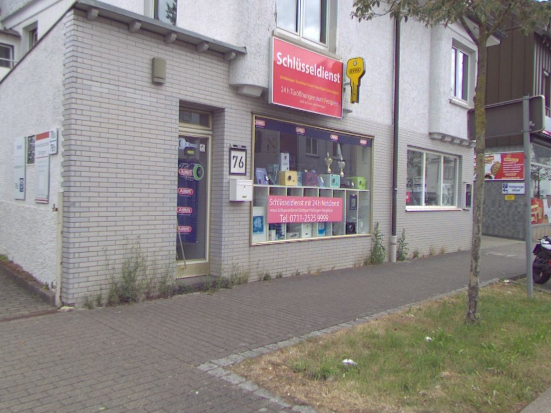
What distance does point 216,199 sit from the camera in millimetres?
7590

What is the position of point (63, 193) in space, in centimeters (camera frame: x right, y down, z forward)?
(-250, -15, 559)

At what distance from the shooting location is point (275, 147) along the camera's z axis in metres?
12.8

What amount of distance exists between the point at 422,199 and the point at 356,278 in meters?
5.19

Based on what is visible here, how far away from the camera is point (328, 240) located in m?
9.66

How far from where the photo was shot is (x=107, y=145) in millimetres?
5812

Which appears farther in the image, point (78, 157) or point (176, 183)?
point (176, 183)

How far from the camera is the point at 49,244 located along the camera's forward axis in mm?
6016

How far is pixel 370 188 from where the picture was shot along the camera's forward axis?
36.0 ft

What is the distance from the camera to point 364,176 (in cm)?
1084

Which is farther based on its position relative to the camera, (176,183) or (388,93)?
(388,93)

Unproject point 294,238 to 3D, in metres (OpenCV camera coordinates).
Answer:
(0.32, 0.54, 8.79)

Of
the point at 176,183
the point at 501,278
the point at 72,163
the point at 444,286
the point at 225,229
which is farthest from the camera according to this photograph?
the point at 501,278

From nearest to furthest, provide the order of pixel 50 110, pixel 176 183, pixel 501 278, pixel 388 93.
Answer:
pixel 50 110 → pixel 176 183 → pixel 501 278 → pixel 388 93

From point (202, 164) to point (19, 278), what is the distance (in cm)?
317

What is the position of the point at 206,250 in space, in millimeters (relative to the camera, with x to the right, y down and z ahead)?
(-1077, 666, 7617)

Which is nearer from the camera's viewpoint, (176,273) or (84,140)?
(84,140)

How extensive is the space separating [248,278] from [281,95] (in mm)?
2827

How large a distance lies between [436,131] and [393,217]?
2.98 metres

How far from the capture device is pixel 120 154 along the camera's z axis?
6.00 meters

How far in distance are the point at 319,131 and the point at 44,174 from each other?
5.02 m

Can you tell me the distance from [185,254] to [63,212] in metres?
2.75

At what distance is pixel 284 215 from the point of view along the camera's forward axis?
8.62 meters
